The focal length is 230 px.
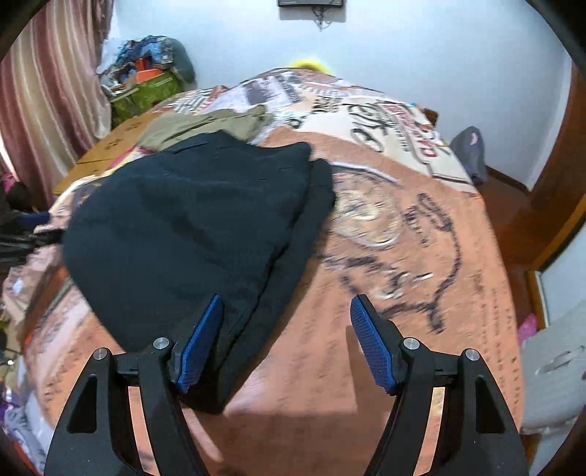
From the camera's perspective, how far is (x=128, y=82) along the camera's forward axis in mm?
1000

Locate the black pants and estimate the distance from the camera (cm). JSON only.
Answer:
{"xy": [190, 234], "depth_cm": 15.1}

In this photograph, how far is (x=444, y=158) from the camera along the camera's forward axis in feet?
1.092

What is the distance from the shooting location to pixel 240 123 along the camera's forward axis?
39.1cm

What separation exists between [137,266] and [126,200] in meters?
0.065

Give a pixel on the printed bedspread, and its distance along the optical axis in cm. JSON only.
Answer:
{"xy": [403, 256], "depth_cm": 21.0}

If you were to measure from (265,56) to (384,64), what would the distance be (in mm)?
794

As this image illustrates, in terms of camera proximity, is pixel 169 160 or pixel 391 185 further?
pixel 391 185

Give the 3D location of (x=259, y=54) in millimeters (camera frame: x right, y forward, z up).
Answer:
(-185, 1138, 1294)

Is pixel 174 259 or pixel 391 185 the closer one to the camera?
pixel 174 259

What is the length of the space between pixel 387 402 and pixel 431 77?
1690mm

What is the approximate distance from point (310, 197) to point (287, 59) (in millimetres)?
1516

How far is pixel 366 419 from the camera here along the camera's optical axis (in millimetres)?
102

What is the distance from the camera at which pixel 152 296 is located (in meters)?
0.124

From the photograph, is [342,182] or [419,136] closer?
[342,182]

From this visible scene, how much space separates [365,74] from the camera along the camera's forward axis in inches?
43.48

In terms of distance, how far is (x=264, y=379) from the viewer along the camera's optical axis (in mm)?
108

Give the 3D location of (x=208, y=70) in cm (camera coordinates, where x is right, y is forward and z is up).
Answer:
(-59.5, 127.1, 131.1)

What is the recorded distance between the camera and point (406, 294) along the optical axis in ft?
0.584
